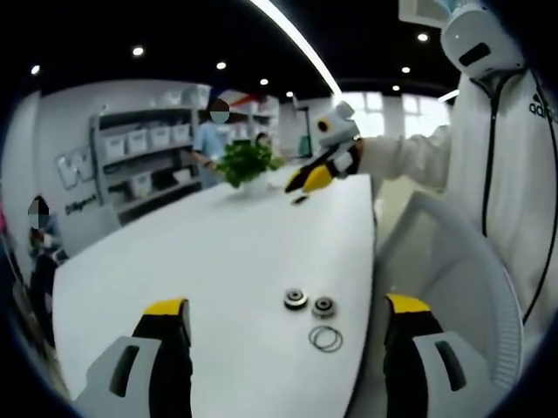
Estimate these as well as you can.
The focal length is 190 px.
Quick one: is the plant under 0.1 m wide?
No.
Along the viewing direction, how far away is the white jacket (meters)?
0.304 m.
